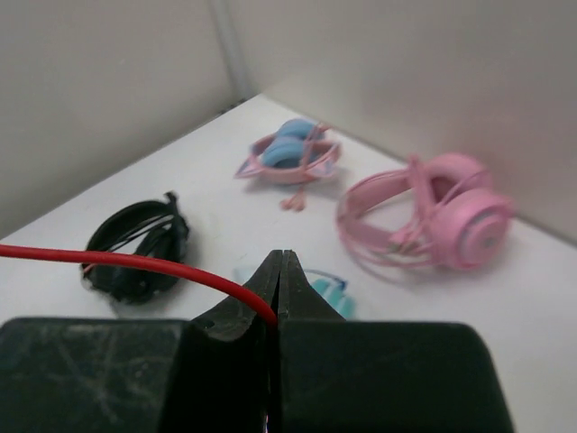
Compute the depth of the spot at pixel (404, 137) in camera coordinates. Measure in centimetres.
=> 58cm
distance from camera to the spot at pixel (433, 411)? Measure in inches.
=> 1in
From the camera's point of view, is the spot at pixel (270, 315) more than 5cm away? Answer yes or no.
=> yes
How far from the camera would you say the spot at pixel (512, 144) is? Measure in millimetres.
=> 446mm
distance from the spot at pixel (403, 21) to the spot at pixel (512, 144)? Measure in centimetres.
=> 21cm
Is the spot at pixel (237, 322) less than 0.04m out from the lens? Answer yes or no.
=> no
